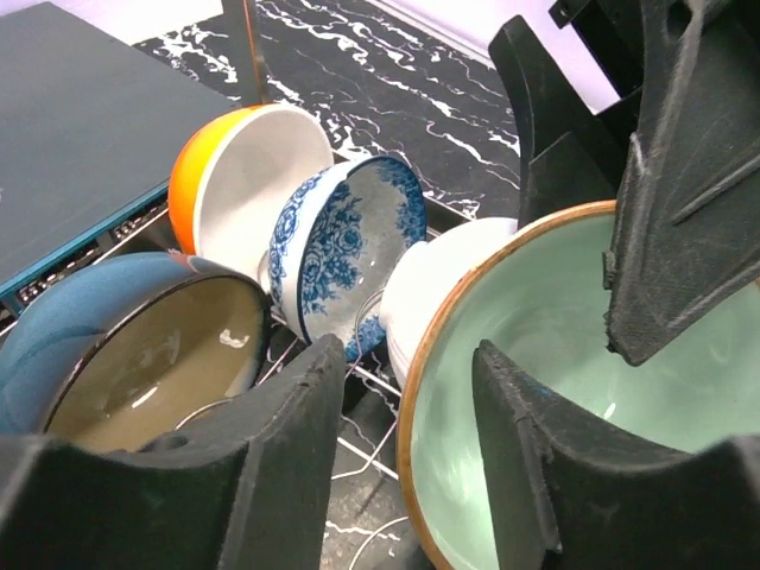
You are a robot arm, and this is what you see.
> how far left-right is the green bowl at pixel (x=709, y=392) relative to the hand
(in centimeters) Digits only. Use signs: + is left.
-9.5
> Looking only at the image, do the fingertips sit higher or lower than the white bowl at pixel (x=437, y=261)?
lower
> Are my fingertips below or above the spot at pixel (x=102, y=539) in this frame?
above
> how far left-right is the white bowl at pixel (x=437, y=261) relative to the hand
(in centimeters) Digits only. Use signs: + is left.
-1.3
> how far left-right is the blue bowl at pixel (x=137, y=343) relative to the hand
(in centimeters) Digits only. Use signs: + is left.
12.6
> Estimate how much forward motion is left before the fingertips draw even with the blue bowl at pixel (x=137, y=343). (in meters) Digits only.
0.049
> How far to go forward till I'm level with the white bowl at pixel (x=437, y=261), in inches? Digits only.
3.4
